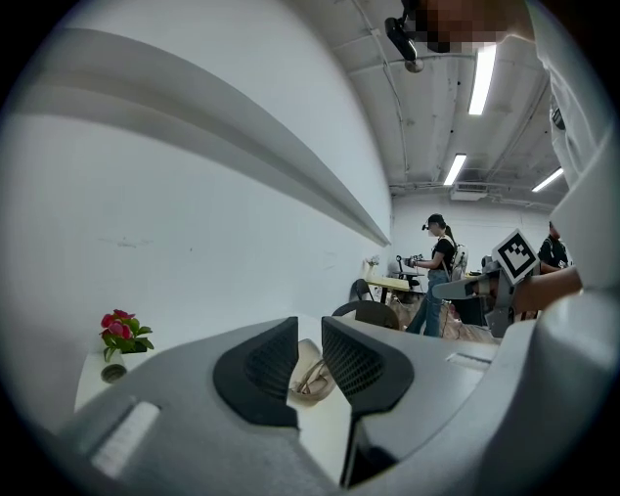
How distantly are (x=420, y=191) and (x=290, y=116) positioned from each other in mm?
5108

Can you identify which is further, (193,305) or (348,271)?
(348,271)

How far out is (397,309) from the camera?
2.671 metres

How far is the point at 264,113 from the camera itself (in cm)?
35.4

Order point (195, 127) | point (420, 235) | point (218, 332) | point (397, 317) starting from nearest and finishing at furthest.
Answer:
point (195, 127)
point (218, 332)
point (397, 317)
point (420, 235)

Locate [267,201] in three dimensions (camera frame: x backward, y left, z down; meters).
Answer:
(-0.589, 0.178, -0.197)

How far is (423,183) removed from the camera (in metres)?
3.256

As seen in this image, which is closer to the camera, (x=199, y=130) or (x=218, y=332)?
(x=199, y=130)

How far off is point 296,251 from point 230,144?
0.561 m

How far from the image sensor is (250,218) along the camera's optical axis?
1.735ft

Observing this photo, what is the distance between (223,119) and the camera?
36.0 centimetres

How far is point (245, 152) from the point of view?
0.476 metres

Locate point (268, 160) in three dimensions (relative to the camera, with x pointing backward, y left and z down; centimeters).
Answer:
(-56.8, 17.9, -37.5)

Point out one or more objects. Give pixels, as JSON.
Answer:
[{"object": "case", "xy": [308, 368]}]

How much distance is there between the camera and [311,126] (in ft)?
1.757

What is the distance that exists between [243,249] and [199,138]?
16.12 inches

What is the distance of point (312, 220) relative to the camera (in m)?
0.868

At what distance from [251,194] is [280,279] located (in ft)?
1.292
